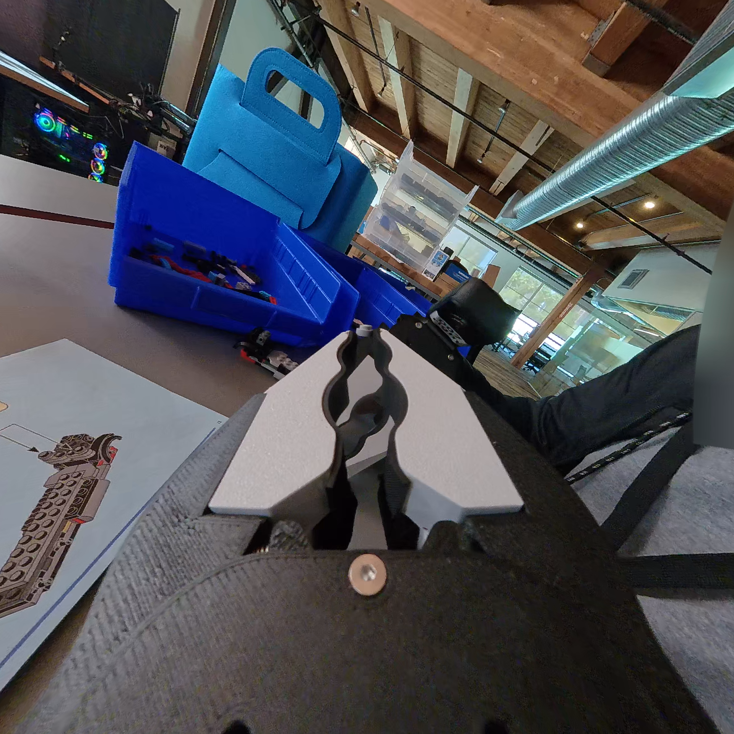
Question: Is the spot at pixel (67, 113) less than 60 inches from the camera?
1. No
2. Yes
Answer: 1. No

Question: Find the depth of the blue felt bag at (278, 159).
1. 11.9 inches
2. 21.8 inches
Answer: 2. 21.8 inches

Question: Estimate how far the partly built dark model at (270, 354) lies from the spot at pixel (19, 153) in the physical scene.
1. 151.4 inches
2. 253.0 inches
Answer: 1. 151.4 inches

Question: How much more depth does the spot at pixel (663, 285) have than the spot at pixel (224, 441)?
1. 291.4 inches
2. 182.4 inches
Answer: 2. 182.4 inches

Question: So how far away from us is the partly built dark model at (270, 354) in this picture?
1. 5.2 inches
2. 12.7 inches
3. 3.4 inches
4. 8.2 inches
Answer: 2. 12.7 inches

Question: Which is closer to the camera if you compare the spot at pixel (19, 153) and the spot at pixel (88, 254)?
1. the spot at pixel (88, 254)
2. the spot at pixel (19, 153)
Answer: 1. the spot at pixel (88, 254)

